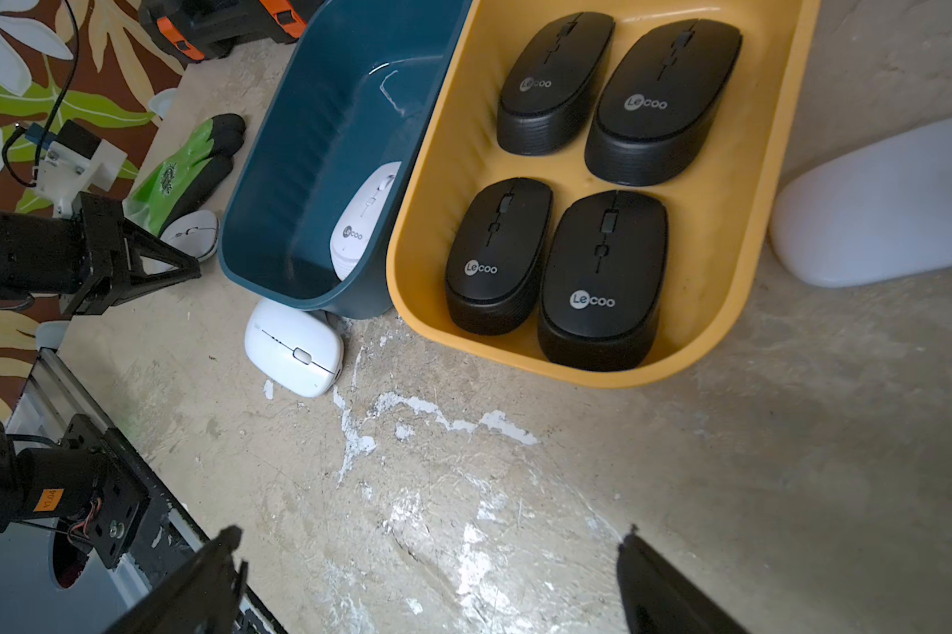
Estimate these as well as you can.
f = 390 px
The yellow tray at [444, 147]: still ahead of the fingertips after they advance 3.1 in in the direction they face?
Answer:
yes
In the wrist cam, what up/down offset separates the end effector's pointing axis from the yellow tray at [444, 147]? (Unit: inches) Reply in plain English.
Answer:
Offset is 3 in up.
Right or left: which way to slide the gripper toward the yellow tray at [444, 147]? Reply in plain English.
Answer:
That's right.
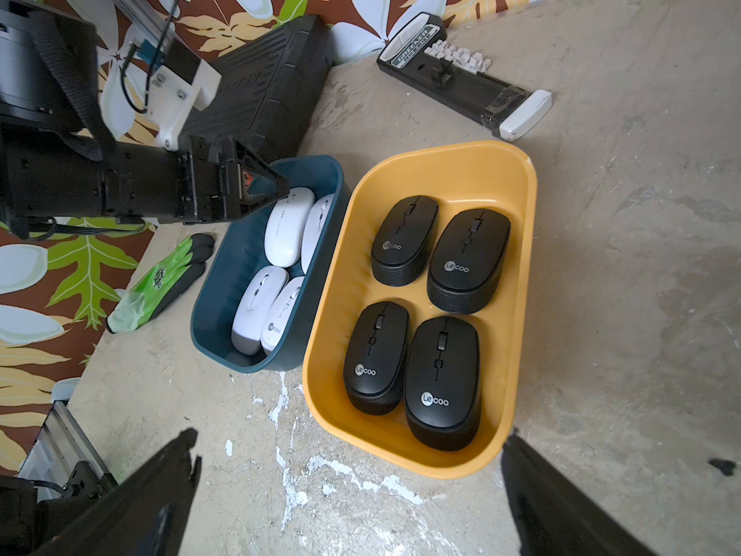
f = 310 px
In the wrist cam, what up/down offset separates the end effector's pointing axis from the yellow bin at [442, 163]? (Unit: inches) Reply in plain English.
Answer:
Offset is 2 in up.
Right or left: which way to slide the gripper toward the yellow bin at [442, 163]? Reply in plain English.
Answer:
That's right.
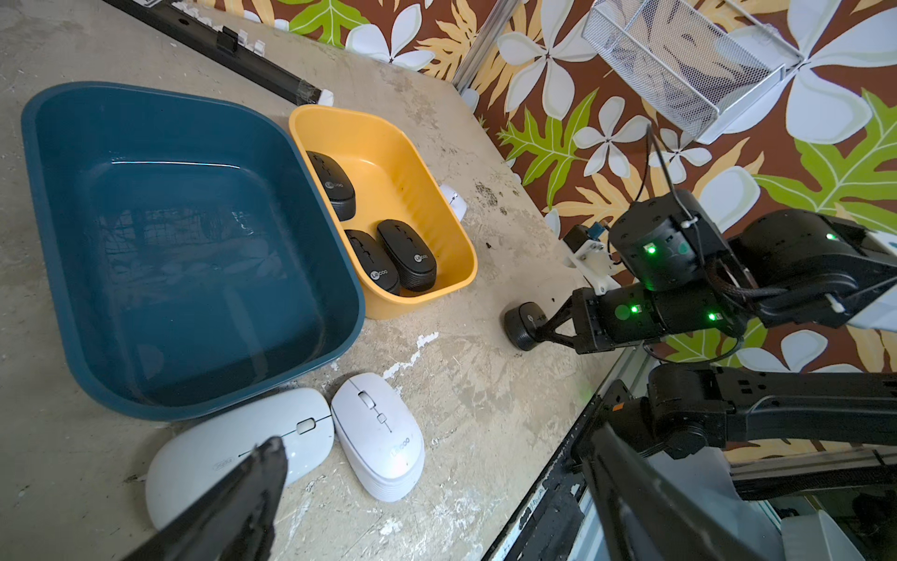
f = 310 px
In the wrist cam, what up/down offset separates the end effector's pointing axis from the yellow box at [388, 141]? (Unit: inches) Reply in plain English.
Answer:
Offset is 2 in up.
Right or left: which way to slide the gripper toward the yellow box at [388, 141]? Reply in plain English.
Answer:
That's left.
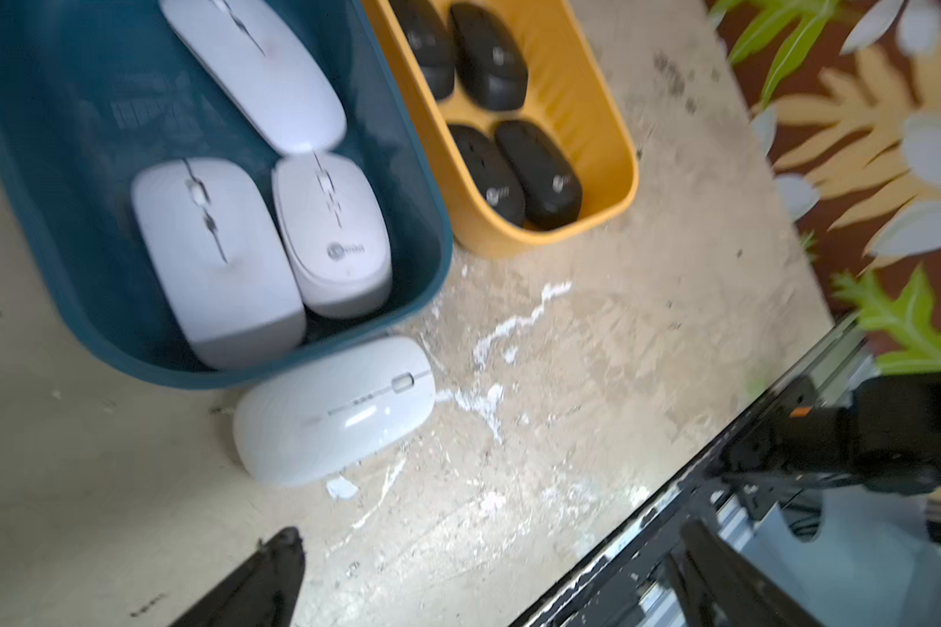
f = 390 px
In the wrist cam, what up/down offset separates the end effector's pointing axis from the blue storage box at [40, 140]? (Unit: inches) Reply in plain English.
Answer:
Offset is 3 in up.
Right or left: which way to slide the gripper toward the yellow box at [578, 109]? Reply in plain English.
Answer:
That's right.
